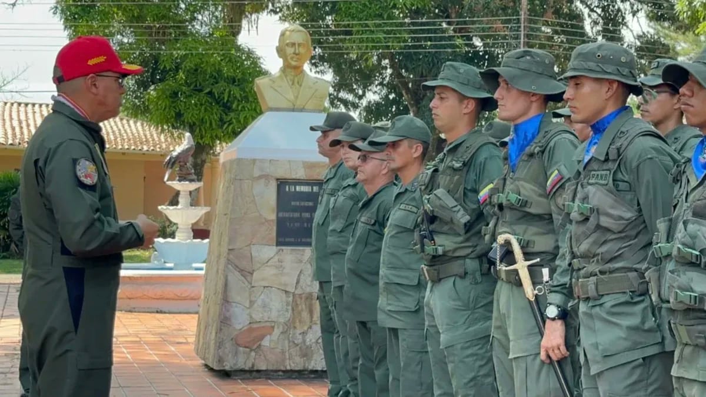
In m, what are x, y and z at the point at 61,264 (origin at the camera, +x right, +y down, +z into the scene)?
(-1.19, 0.27, 4.28)

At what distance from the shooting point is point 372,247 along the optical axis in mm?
6430

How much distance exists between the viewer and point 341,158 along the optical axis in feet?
25.2

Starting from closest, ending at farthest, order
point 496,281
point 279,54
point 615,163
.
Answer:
point 615,163
point 496,281
point 279,54

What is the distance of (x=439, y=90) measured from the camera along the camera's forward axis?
555 cm

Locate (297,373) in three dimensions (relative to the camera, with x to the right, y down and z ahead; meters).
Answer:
(-0.47, 1.46, 8.77)

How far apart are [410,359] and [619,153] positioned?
2.07m

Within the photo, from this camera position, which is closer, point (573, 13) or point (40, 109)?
point (573, 13)

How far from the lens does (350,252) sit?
256 inches

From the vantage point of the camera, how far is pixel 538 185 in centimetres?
455

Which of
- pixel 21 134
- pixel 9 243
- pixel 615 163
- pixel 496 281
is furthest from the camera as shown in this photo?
pixel 21 134

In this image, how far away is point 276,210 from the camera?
28.7 feet

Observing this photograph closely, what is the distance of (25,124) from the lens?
36.7 meters

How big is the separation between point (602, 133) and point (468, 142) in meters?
1.28

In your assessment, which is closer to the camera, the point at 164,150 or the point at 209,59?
the point at 209,59

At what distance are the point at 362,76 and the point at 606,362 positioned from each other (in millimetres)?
28343

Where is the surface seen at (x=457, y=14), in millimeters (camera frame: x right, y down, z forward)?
(3090, -5432, 31000)

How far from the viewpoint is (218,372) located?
8.88m

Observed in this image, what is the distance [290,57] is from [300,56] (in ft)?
0.38

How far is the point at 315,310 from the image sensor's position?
879cm

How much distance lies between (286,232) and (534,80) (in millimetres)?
4310

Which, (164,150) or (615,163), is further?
(164,150)

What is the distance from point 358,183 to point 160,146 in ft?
99.0
